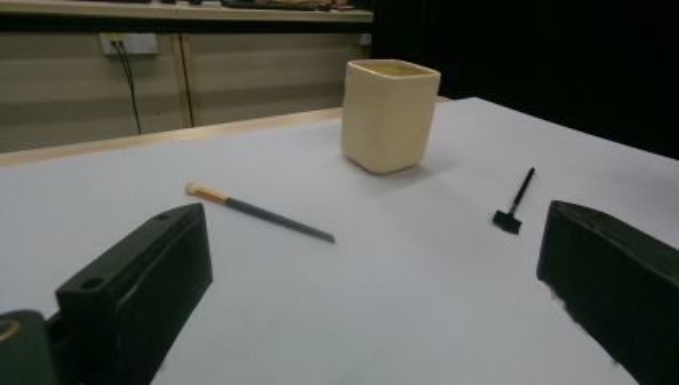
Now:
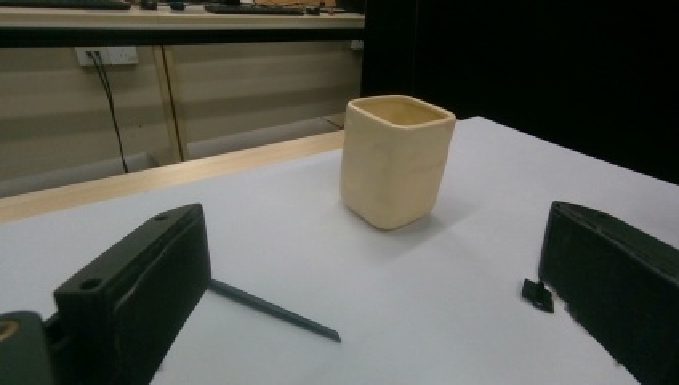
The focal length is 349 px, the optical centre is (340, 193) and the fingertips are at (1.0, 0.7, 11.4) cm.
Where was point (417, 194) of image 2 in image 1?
[406, 142]
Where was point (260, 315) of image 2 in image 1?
[267, 223]
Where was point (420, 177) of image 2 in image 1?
[409, 123]
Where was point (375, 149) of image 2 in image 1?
[370, 99]
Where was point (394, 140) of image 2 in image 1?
[387, 89]
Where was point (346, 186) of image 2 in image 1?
[346, 137]
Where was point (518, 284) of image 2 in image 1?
[490, 215]
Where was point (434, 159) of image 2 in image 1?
[422, 108]
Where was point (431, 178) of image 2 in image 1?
[420, 127]
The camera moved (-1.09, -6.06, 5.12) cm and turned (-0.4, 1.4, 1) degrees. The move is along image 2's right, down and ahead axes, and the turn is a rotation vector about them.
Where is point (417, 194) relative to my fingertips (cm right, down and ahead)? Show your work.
Match in image 1: (406, 142)
Lens distortion: small
Without the rotation = (406, 142) rotated by (0.4, -1.4, -1) degrees = (396, 139)
Parallax in y = 139 - 194 = -55 px
Pixels from centre = 139 - 193 = -54 px
Depth = (focal length * move down - pixels from centre * move ahead) / parallax = (349 * (-6.06) - (-54) * 5.12) / (-55) = (-2114.94 - (-276.48)) / (-55) = -1838.46 / (-55) = 33.4 cm
Right of the camera = (x - centre x) * depth / focal length = (417 - 340) * 33.4 / 349 = 7.4 cm
Down from the camera = (y - centre y) * depth / focal length = (194 - 193) * 33.4 / 349 = 0.1 cm
Offset = (right, down, depth) - fingertips = (7.4, 0.1, 33.4) - (1.0, 0.7, 11.4) = (6.4, -0.6, 22.0) cm
Between the fingers? no
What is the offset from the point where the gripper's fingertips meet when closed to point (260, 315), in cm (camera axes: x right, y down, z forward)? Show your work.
Match in image 1: (267, 223)
Lens distortion: small
Without the rotation = (267, 223) rotated by (0.4, -1.4, -1) degrees = (259, 222)
Parallax in y = 222 - 315 = -93 px
Pixels from centre = 222 - 193 = 29 px
Depth = (focal length * move down - pixels from centre * move ahead) / parallax = (349 * (-6.06) - 29 * 5.12) / (-93) = (-2114.94 - 148.48) / (-93) = -2263.42 / (-93) = 24.3 cm
Right of the camera = (x - centre x) * depth / focal length = (260 - 340) * 24.3 / 349 = -5.6 cm
Down from the camera = (y - centre y) * depth / focal length = (315 - 193) * 24.3 / 349 = 8.5 cm
Offset = (right, down, depth) - fingertips = (-5.6, 8.5, 24.3) - (1.0, 0.7, 11.4) = (-6.6, 7.8, 12.9) cm
Between the fingers? no
